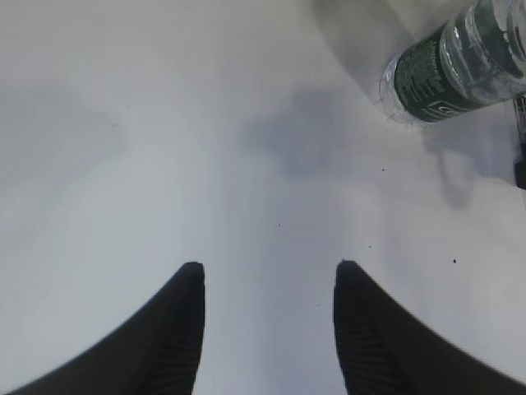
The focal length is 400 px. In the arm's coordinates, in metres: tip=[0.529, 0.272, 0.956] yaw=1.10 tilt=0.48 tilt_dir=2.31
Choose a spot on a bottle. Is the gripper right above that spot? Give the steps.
Bottle: at (468, 67)
Going straight down, the gripper lands at: (222, 244)
Gap right in the picture ≈ 0.127 m
Gap up in the picture ≈ 0.106 m
Picture right, in the arm's axes = (cos(yaw), sin(yaw)) = (cos(1.10), sin(1.10)) = (0.454, 0.891)
Picture up, in the arm's axes = (-sin(yaw), cos(yaw)) = (-0.891, 0.454)
Move = gap right × picture right + gap up × picture up = 0.127 × (0.454, 0.891) + 0.106 × (-0.891, 0.454) = (-0.037, 0.161) m
Goal = tip + move = (0.529, 0.272) + (-0.037, 0.161) = (0.492, 0.433) m
Length of the move = √((-0.037)² + 0.161²) = 0.165 m
Lined up (within 0.02 m)? 0.165 ≥ 0.02, so no
